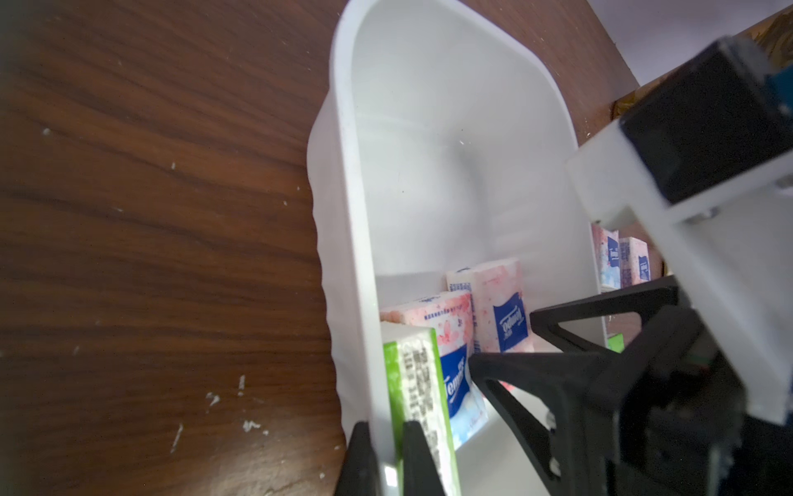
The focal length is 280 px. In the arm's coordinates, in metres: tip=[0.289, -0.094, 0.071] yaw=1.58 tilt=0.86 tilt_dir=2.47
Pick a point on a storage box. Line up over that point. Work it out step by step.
Storage box: pixel (347, 240)
Where the gripper would land: (339, 395)
Offset right in the image ~ -0.023 m, ignoring height (the point only appears right of the landing spot because of the viewpoint)
Offset up in the image ~ 0.055 m
Image right, in the arm's axes = (cos(yaw), sin(yaw)) = (cos(1.58), sin(1.58)) = (-0.009, 1.000)
Image up, in the arm's axes = (-sin(yaw), cos(yaw)) = (-1.000, -0.009)
Move = offset right * image right + offset up * image up = -0.023 * (-0.009, 1.000) + 0.055 * (-1.000, -0.009) = (-0.055, -0.023) m
Target = tip + move = (0.289, -0.094) + (-0.055, -0.023) = (0.234, -0.117) m
Distance to move = sqrt((-0.055)**2 + (-0.023)**2) = 0.060 m
Already lined up (within 0.02 m)? 0.060 >= 0.02, so no
